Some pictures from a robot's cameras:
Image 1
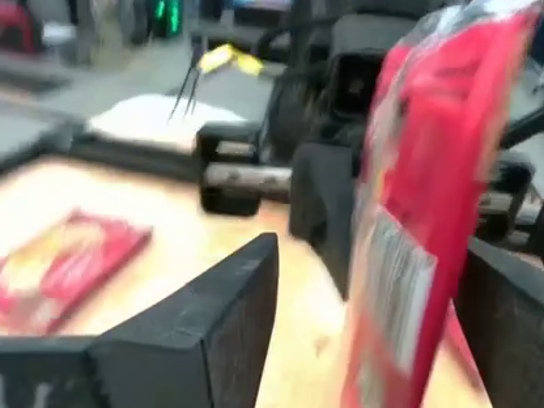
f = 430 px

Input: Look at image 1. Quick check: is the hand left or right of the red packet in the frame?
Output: right
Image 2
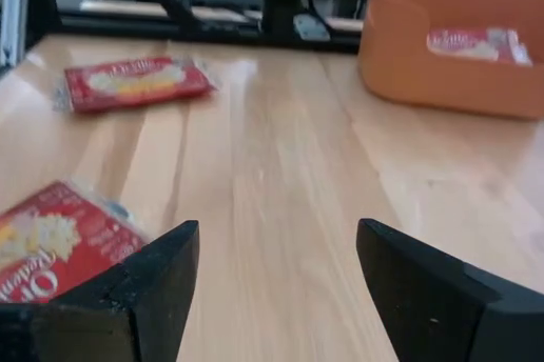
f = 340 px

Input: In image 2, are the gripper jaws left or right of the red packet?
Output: right
